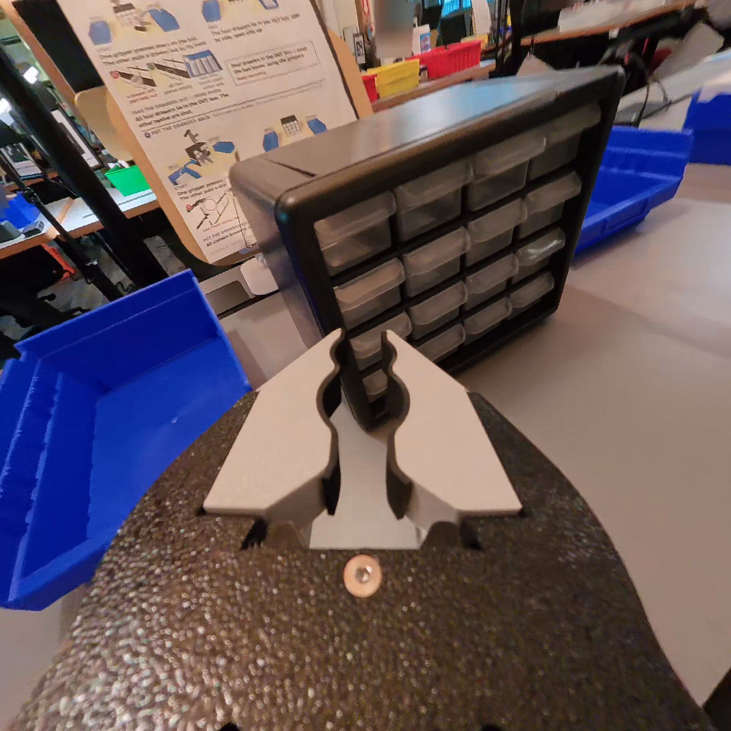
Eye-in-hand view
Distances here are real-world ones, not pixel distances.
Please determine how far apart pixel (412, 311) and pixel (53, 20) are. Tell me briefly. -> Roughly 1626mm in a straight line.
Which of these two is further from the camera: pixel (151, 66), pixel (268, 446)? Tell me briefly. -> I'd go with pixel (151, 66).
Determine the distance from pixel (520, 26) to pixel (145, 206). Tell me briefly. -> Roughly 3517mm in a straight line.
Let me know the depth of pixel (152, 247). Tell me briefly. -> Close to 3049mm.
Which is farther away in this picture, pixel (520, 26) or pixel (145, 206)? Tell me briefly. -> I'd go with pixel (520, 26).
the depth at pixel (412, 311)? Tell me briefly. -> Somewhere near 252mm.
what is distance of pixel (53, 20) to the camera
Tell me briefly. -> Approximately 966mm.
